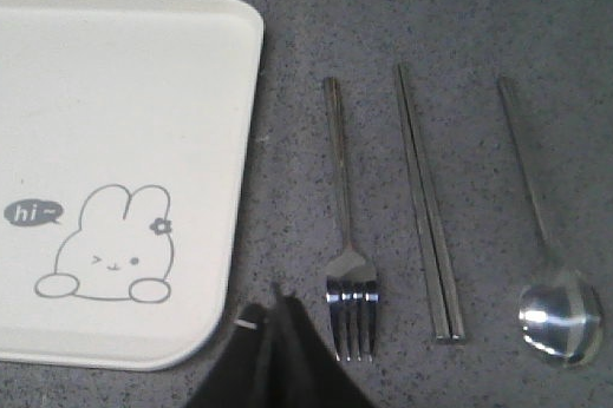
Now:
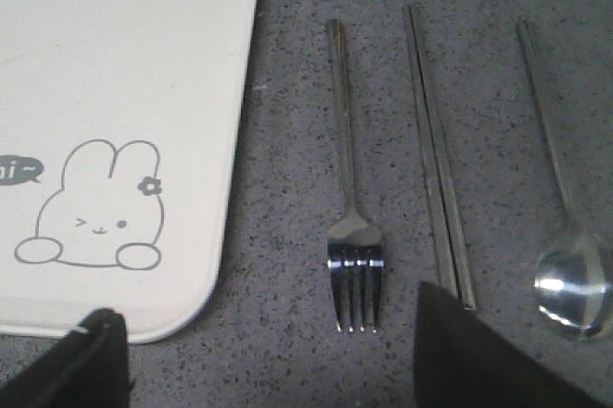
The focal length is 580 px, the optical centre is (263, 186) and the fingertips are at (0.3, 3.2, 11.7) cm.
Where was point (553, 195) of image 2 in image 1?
[534, 233]
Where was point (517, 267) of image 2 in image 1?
[503, 299]
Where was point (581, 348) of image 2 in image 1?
[565, 374]
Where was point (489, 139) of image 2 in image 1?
[474, 183]
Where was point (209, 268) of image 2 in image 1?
[216, 301]
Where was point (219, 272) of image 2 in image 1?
[224, 306]
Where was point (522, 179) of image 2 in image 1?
[506, 219]
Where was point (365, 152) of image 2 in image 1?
[360, 195]
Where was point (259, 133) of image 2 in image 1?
[262, 178]
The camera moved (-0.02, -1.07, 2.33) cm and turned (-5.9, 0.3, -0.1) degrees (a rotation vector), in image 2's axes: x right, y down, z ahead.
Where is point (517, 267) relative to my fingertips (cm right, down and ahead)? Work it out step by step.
Match in image 1: (503, 299)
Lens distortion: small
With the camera's turn undone = (503, 299) rotated by (5.9, -0.3, 0.1) degrees = (496, 238)
Disparity in y = 238 - 267 = -29 px
Pixels from centre = 238 - 186 = 52 px
Depth = (focal length * move down - pixels from centre * move ahead) / disparity = (580 * (-1.07) - 52 * 2.33) / (-29) = (-620.6 - 121.16) / (-29) = -741.76 / (-29) = 25.6 cm
Right of the camera = (x - centre x) * depth / focal length = (517 - 263) * 25.6 / 580 = 11.2 cm
Down from the camera = (y - centre y) * depth / focal length = (267 - 186) * 25.6 / 580 = 3.6 cm
From the fingertips = (right, down, depth) - fingertips = (11.2, 3.6, 25.6) - (0.3, 3.2, 11.7) = (10.9, 0.4, 13.9) cm
Is that point where the fingertips would close? no
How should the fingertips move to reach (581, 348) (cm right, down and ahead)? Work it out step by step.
Match in image 1: (565, 374)
Lens distortion: small
With the camera's turn undone = (565, 374) rotated by (5.9, -0.3, 0.1) degrees = (553, 310)
Disparity in y = 310 - 348 = -38 px
Pixels from centre = 310 - 186 = 124 px
Depth = (focal length * move down - pixels from centre * move ahead) / disparity = (580 * (-1.07) - 124 * 2.33) / (-38) = (-620.6 - 288.92) / (-38) = -909.52 / (-38) = 23.9 cm
Right of the camera = (x - centre x) * depth / focal length = (581 - 263) * 23.9 / 580 = 13.1 cm
Down from the camera = (y - centre y) * depth / focal length = (348 - 186) * 23.9 / 580 = 6.7 cm
From the fingertips = (right, down, depth) - fingertips = (13.1, 6.7, 23.9) - (0.3, 3.2, 11.7) = (12.8, 3.5, 12.2) cm
Is that point where the fingertips would close? no
